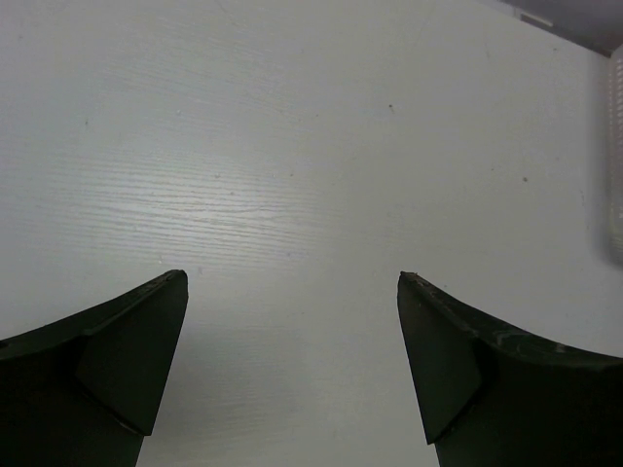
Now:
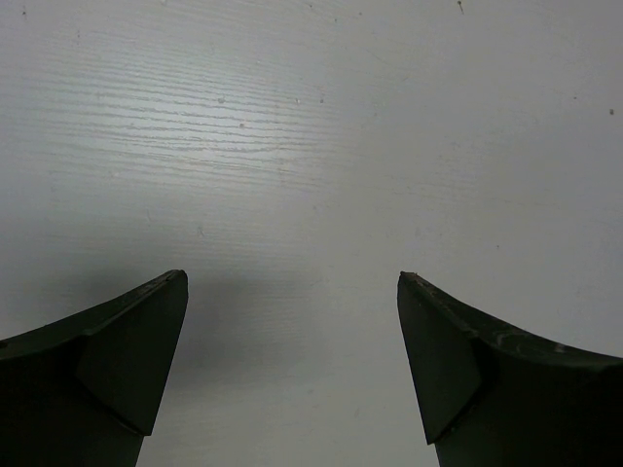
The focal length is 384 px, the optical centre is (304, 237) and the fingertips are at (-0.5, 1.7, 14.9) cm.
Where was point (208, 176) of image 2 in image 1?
[207, 230]
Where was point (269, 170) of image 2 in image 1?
[253, 226]
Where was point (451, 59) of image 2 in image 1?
[390, 144]
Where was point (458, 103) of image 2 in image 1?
[399, 174]
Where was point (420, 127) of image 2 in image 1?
[370, 193]
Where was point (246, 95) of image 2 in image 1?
[235, 172]
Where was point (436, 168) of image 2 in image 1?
[386, 223]
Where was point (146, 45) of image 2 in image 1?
[165, 140]
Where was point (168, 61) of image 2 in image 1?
[180, 150]
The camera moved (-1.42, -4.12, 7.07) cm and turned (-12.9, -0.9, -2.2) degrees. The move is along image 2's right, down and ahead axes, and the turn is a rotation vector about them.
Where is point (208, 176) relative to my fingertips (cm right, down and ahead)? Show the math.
Same point in image 1: (207, 230)
Lens distortion: small
Corrected for the turn = (207, 230) rotated by (12.9, 0.9, 2.2) degrees = (213, 138)
Disparity in y = 138 - 176 = -38 px
Pixels from centre = 138 - 237 = -99 px
Depth = (focal length * move down - pixels from centre * move ahead) / disparity = (384 * (-4.12) - (-99) * 7.07) / (-38) = (-1582.08 - (-699.93)) / (-38) = -882.15 / (-38) = 23.2 cm
Right of the camera = (x - centre x) * depth / focal length = (208 - 304) * 23.2 / 384 = -5.8 cm
Down from the camera = (y - centre y) * depth / focal length = (176 - 237) * 23.2 / 384 = -3.7 cm
From the fingertips = (right, down, depth) - fingertips = (-5.8, -3.7, 23.2) - (-0.5, 1.7, 14.9) = (-5.3, -5.4, 8.3) cm
Between the fingers? no
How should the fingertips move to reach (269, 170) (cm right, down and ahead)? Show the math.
Same point in image 1: (253, 226)
Lens distortion: small
Corrected for the turn = (253, 226) rotated by (12.9, 0.9, 2.2) degrees = (260, 136)
Disparity in y = 136 - 170 = -34 px
Pixels from centre = 136 - 237 = -101 px
Depth = (focal length * move down - pixels from centre * move ahead) / disparity = (384 * (-4.12) - (-101) * 7.07) / (-34) = (-1582.08 - (-714.07)) / (-34) = -868.01 / (-34) = 25.5 cm
Right of the camera = (x - centre x) * depth / focal length = (269 - 304) * 25.5 / 384 = -2.3 cm
Down from the camera = (y - centre y) * depth / focal length = (170 - 237) * 25.5 / 384 = -4.4 cm
From the fingertips = (right, down, depth) - fingertips = (-2.3, -4.4, 25.5) - (-0.5, 1.7, 14.9) = (-1.8, -6.1, 10.6) cm
Between the fingers? no
